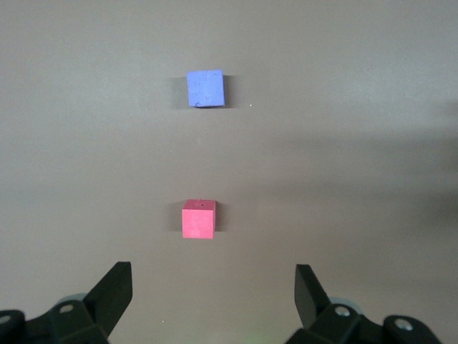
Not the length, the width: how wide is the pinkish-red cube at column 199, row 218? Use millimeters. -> 65 mm
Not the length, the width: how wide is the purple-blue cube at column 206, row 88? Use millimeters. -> 64 mm
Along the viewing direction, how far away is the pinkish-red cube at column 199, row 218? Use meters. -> 0.533 m
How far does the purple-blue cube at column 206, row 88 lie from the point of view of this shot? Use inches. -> 18.9 in
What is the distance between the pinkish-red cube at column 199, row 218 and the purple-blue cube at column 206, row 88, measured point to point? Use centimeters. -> 24.0 cm
